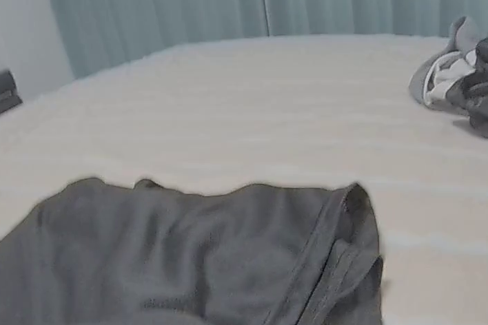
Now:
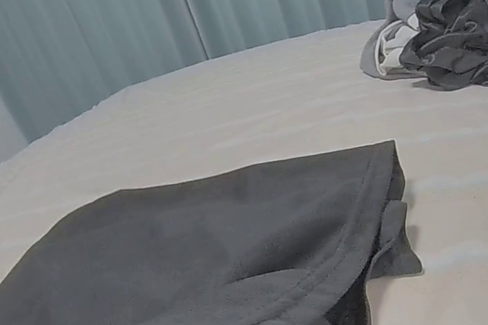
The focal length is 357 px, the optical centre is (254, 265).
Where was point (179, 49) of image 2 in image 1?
[242, 17]
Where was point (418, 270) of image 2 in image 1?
out of view
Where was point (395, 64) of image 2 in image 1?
[442, 97]
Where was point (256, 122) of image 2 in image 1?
[287, 122]
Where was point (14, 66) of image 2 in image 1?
out of view
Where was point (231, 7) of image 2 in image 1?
out of view
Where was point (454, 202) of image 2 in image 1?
[443, 269]
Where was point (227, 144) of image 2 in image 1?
[253, 140]
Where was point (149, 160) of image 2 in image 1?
[176, 136]
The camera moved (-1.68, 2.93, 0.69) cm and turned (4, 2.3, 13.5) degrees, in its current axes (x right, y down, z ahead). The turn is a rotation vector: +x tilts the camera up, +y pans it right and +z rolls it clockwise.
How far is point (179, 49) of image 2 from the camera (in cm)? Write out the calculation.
In image 1: (242, 17)
Lens distortion: too large to triangulate
Depth by eye ≈ 161.5 cm
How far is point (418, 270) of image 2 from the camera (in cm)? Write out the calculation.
In image 1: out of view, so can't triangulate
Depth by eye ≈ 17.0 cm
